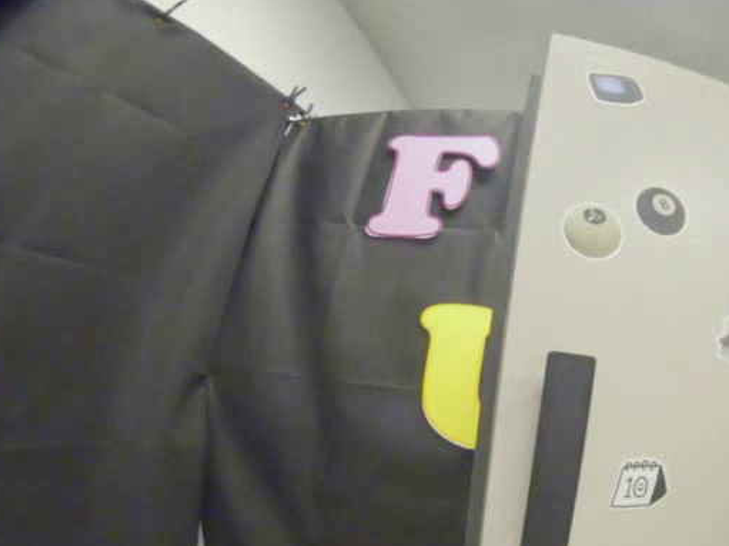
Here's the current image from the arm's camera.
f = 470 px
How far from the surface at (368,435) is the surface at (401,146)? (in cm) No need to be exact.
84 centimeters
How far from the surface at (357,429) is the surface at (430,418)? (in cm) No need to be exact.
17 centimeters
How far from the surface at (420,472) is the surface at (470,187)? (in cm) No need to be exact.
76 centimeters
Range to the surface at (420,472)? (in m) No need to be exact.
0.83 meters
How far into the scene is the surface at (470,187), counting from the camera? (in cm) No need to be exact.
110 centimeters
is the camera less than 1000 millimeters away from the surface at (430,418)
yes
